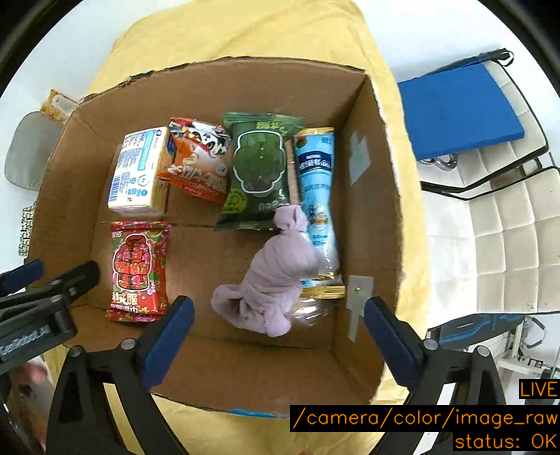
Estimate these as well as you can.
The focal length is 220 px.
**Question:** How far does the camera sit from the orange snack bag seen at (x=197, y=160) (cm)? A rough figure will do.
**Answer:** 18 centimeters

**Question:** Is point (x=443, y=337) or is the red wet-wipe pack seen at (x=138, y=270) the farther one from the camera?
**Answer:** point (x=443, y=337)

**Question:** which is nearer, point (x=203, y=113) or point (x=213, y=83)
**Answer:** point (x=213, y=83)

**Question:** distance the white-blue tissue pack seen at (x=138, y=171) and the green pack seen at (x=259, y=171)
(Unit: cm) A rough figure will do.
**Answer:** 12 centimeters

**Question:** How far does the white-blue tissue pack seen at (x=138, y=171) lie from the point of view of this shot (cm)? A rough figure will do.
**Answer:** 17 centimeters

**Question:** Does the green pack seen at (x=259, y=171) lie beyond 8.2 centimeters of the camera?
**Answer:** yes

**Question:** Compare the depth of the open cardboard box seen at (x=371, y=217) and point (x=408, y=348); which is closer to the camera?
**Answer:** point (x=408, y=348)

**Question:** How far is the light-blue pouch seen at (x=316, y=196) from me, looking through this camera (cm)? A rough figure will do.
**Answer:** 19 centimeters

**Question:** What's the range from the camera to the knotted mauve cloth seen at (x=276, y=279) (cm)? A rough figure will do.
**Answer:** 16 centimeters

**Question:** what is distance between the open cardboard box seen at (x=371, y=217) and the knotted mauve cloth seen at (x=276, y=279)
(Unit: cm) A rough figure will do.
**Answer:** 8 centimeters

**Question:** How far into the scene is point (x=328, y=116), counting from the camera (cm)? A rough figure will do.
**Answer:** 19 centimeters

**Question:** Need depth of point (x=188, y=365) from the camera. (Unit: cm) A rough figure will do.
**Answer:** 14 centimeters

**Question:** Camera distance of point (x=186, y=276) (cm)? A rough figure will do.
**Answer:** 20 centimeters

